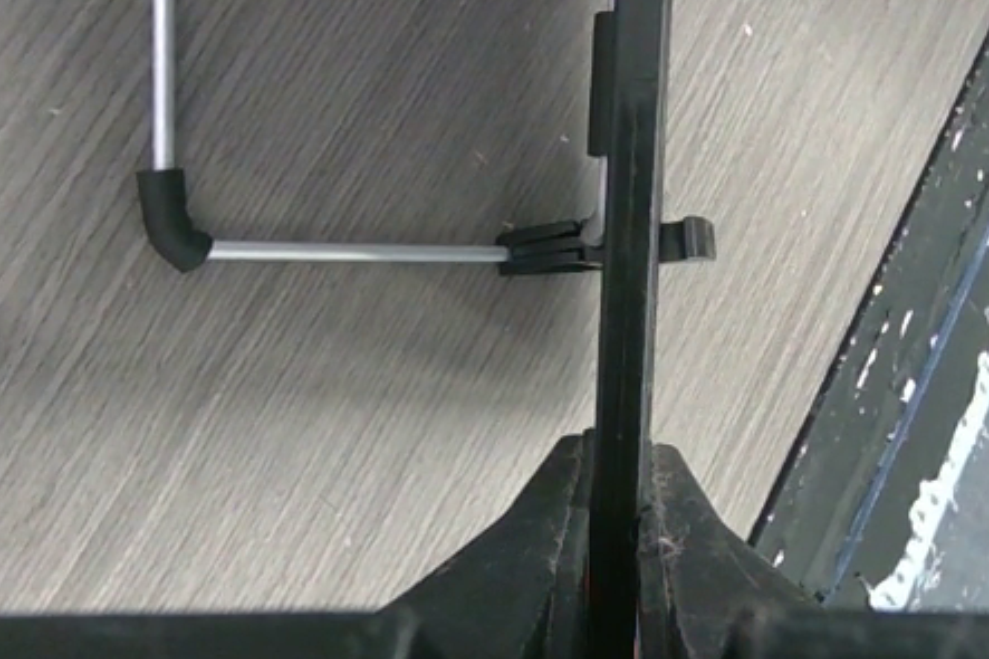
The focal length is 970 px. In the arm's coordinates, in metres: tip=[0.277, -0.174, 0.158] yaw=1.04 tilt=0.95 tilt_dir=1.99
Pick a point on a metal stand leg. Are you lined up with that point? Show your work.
Metal stand leg: at (164, 92)
Where the gripper would land if lowered straight down: (274, 346)
Offset right in the image ≈ -0.025 m
Offset up in the image ≈ 0.065 m
Image right, in the arm's axes = (cos(yaw), sin(yaw)) = (cos(1.04), sin(1.04)) = (0.506, 0.862)
Image up, in the arm's axes = (-sin(yaw), cos(yaw)) = (-0.862, 0.506)
Move = offset right × image right + offset up × image up = -0.025 × (0.506, 0.862) + 0.065 × (-0.862, 0.506) = (-0.069, 0.011) m
Goal = tip + move = (0.277, -0.174) + (-0.069, 0.011) = (0.208, -0.163) m
Length of the move = √((-0.069)² + 0.011²) = 0.070 m
Lined up (within 0.02 m)? 0.070 ≥ 0.02, so no
